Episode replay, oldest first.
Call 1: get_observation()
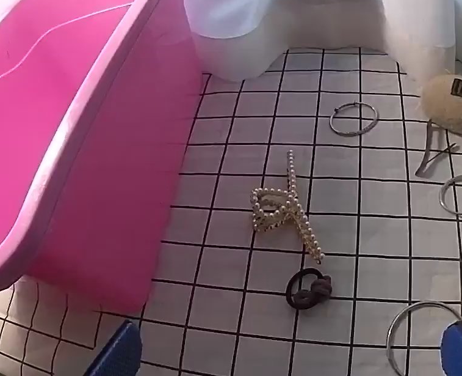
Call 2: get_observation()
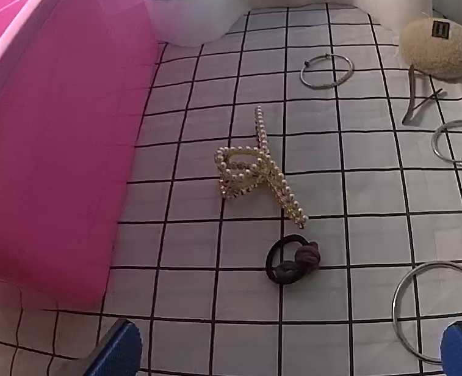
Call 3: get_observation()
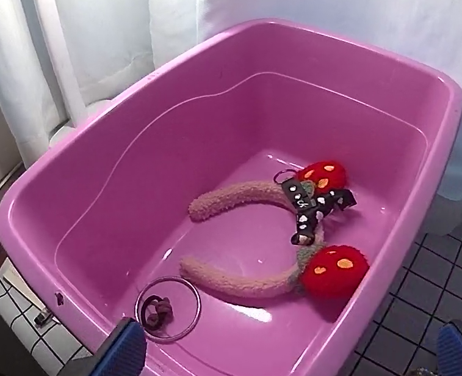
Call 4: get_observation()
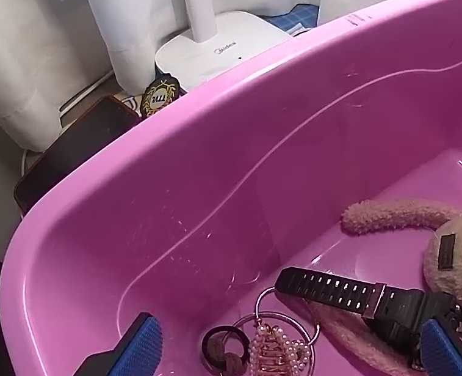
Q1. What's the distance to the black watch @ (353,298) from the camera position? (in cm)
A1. about 22.2 cm

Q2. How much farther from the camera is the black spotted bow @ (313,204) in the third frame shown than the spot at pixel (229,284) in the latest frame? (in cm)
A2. 15.5 cm

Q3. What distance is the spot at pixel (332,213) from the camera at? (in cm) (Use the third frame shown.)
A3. about 43.5 cm

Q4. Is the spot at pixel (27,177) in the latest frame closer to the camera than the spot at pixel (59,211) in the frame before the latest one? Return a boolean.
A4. false

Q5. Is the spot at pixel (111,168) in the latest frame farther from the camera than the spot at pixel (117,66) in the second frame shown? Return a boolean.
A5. false

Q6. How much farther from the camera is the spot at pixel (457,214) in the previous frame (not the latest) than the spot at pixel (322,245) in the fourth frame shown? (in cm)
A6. 9.4 cm

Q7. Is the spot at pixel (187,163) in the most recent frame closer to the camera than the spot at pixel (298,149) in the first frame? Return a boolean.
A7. true

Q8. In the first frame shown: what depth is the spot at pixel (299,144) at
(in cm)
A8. about 38.1 cm

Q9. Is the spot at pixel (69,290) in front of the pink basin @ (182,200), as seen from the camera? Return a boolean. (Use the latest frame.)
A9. true

